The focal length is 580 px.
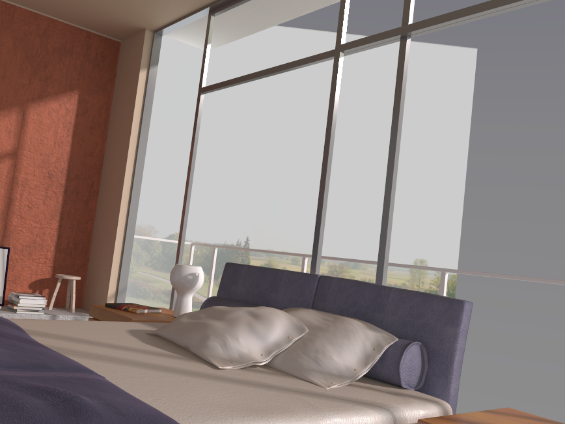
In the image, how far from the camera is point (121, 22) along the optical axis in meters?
5.68

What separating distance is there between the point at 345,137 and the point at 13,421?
22201 millimetres

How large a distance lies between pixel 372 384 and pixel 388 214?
122 cm

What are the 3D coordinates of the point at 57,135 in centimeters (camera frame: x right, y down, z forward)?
(-228, -77, 577)

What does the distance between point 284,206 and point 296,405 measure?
20.9m

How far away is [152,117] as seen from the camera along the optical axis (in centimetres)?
2284

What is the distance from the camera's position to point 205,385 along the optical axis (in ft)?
6.23

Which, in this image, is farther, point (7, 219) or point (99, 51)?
point (99, 51)

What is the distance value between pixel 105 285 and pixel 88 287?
1.34 feet

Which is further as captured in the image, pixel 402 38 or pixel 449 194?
pixel 449 194

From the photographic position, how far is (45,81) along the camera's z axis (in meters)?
5.69

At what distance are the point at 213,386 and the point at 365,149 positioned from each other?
21520 mm

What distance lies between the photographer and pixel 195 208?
74.1ft

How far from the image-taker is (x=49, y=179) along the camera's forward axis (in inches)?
225

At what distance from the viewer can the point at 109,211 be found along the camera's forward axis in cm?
580

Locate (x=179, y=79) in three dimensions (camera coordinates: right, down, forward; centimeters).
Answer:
(-411, -532, 2299)

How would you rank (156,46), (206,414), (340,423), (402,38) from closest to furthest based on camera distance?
(206,414) < (340,423) < (402,38) < (156,46)

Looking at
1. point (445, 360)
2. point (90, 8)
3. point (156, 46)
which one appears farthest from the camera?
point (156, 46)

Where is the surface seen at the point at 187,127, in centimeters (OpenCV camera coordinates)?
(-379, -337, 2283)

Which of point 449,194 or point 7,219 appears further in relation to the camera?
point 449,194

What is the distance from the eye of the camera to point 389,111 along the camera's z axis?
23066 millimetres

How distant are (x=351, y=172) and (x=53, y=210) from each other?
17847mm

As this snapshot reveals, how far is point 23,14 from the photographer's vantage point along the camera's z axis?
5543 mm
